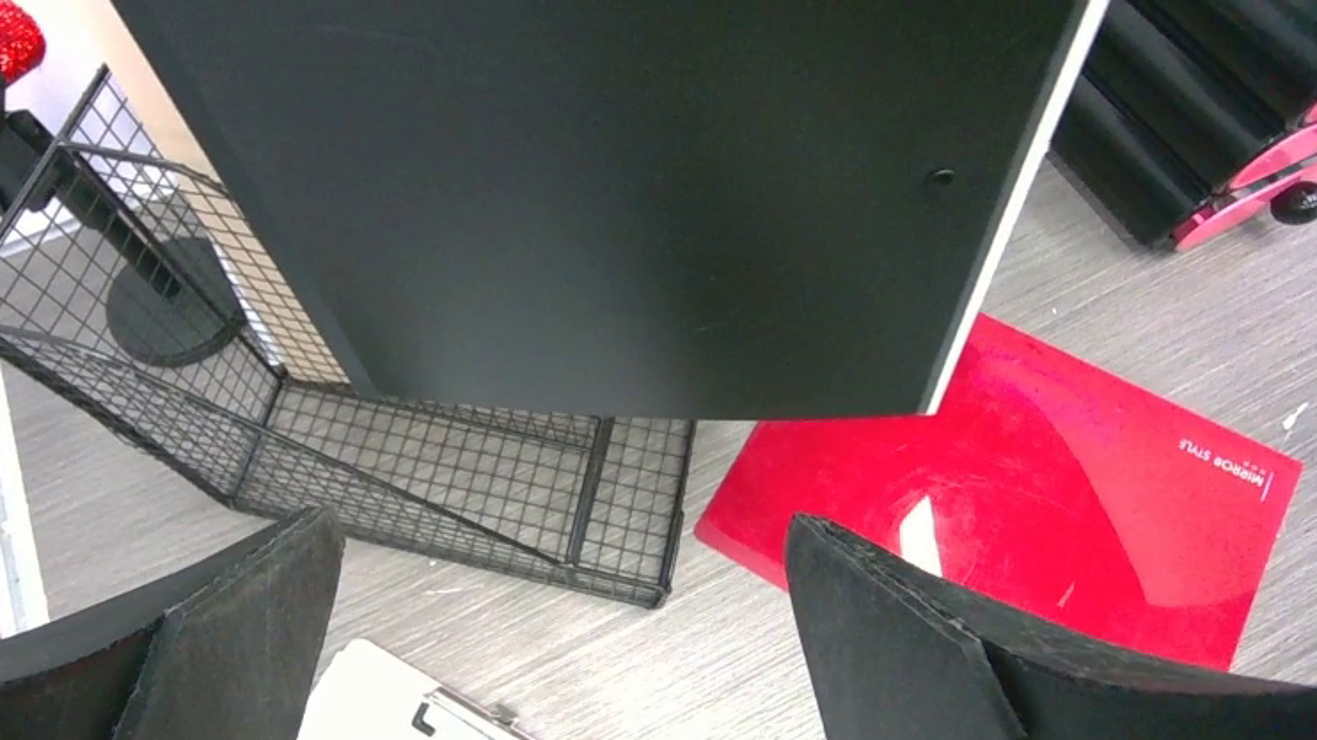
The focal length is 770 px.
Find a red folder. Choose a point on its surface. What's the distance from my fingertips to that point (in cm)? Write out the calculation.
Where the fingertips would meet: at (556, 522), depth ≈ 14.9 cm
Red folder: at (1067, 492), depth ≈ 50.3 cm
Ahead = object depth − fingertip depth = 50.3 − 14.9 = 35.4 cm
Right of the fingertips ≈ 33.0 cm
Down from the fingertips ≈ 2.4 cm
Total distance = √(ahead² + right² + down²) = √(35.4² + 33.0² + 2.4²) = 48.5 cm
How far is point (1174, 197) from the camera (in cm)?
53.6
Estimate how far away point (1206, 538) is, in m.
0.487
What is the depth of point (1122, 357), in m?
0.544
